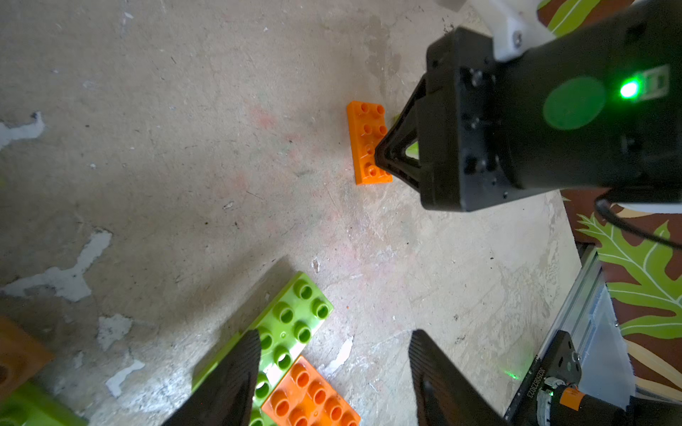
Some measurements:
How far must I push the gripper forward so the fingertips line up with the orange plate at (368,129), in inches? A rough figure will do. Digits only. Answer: 6
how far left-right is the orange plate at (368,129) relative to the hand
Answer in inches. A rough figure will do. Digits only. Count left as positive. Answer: -1
